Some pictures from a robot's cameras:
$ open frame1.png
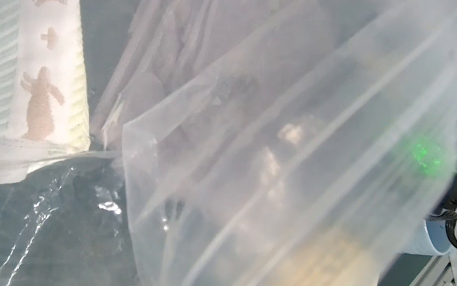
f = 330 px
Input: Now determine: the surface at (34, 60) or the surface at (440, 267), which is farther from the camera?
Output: the surface at (440, 267)
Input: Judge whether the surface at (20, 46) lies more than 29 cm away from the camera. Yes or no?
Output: no
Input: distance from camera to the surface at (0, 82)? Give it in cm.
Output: 16.5 cm
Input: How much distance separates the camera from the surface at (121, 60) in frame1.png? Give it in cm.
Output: 23.4 cm
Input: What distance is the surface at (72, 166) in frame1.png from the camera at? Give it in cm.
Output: 20.4 cm
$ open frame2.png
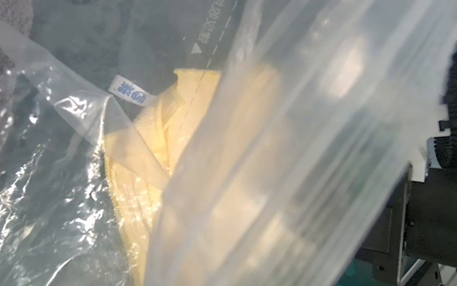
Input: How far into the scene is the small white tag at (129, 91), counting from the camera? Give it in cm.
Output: 20.8 cm
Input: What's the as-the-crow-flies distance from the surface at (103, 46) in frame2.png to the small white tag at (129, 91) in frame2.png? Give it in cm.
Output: 3.1 cm
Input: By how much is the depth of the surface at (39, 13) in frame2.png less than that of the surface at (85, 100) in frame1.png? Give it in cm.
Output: 2.8 cm
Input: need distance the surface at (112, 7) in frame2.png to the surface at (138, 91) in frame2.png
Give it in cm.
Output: 5.2 cm
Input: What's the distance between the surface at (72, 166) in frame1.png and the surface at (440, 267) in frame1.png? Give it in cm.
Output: 65.3 cm
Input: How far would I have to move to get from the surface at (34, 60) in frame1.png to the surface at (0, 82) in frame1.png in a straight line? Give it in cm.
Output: 2.2 cm
